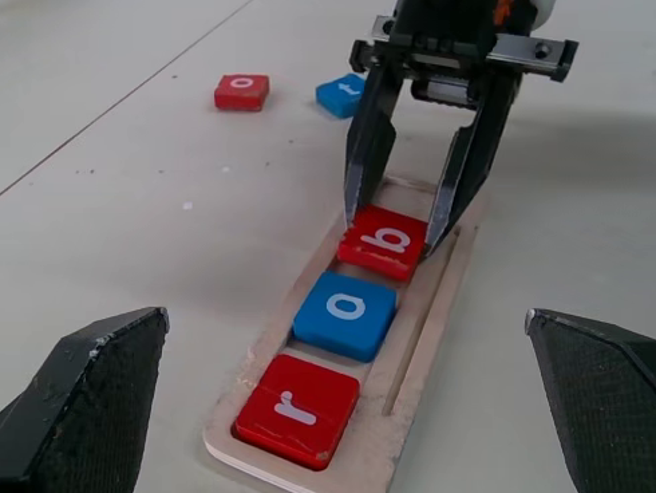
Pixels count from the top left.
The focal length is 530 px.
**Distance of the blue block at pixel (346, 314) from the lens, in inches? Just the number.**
7.7

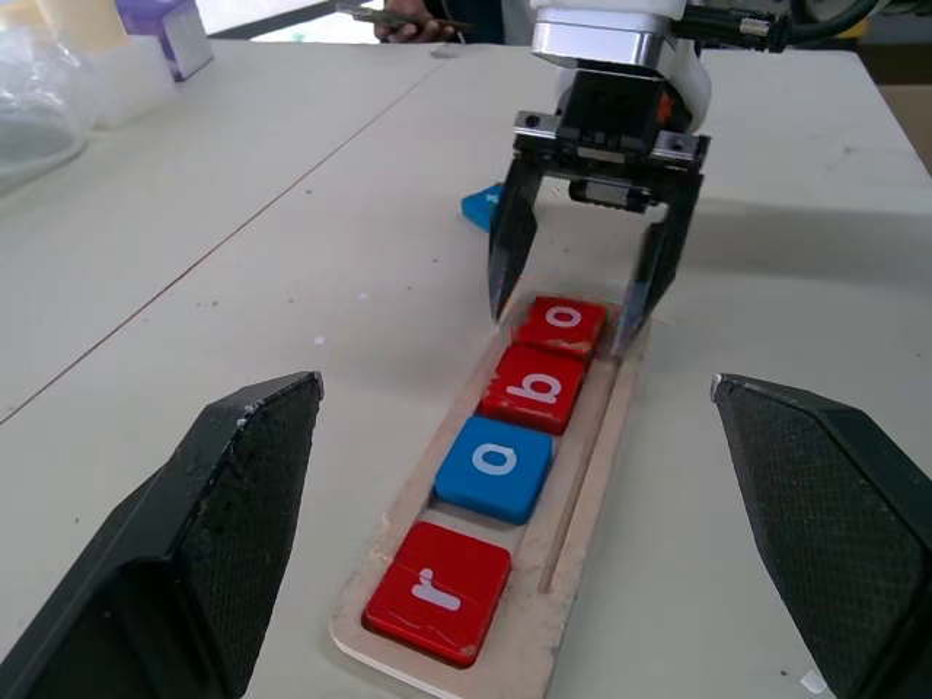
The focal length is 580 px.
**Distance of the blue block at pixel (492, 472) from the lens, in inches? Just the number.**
7.3

